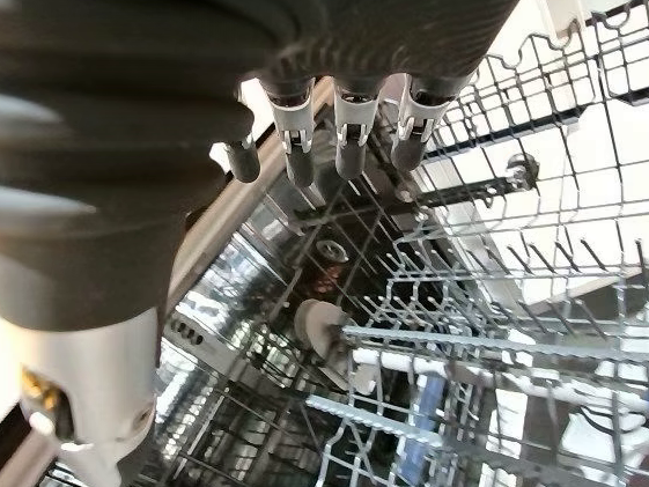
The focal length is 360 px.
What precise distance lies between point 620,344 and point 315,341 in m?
0.25

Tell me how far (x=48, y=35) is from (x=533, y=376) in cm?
32.2

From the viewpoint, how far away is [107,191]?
0.05m

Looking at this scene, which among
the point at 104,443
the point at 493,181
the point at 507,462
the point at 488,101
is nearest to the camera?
the point at 104,443

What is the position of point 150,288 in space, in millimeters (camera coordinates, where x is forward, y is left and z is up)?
(61, 30, -8)

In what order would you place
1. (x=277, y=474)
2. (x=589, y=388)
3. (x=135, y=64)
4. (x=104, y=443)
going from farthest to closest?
(x=277, y=474) > (x=589, y=388) > (x=104, y=443) > (x=135, y=64)

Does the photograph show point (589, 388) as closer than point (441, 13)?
No

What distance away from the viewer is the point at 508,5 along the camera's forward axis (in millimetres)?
79

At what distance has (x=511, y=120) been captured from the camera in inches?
15.84

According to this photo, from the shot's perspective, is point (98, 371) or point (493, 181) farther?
point (493, 181)

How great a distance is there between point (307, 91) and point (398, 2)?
75 mm

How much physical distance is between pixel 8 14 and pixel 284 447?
14.68 inches

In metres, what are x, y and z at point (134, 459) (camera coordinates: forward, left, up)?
(0.079, 0.044, -0.050)

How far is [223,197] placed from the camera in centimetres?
29.3

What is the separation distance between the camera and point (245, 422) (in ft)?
1.06

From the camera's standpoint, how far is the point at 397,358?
368mm

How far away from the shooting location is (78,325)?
0.183 feet

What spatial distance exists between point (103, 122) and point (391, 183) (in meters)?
0.55

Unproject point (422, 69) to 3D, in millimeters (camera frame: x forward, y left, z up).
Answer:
(93, -23, 41)

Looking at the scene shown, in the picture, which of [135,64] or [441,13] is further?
[441,13]

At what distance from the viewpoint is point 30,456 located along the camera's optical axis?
16.3 centimetres

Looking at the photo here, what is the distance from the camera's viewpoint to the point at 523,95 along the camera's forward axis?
0.38 m

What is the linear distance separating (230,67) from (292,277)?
0.35m
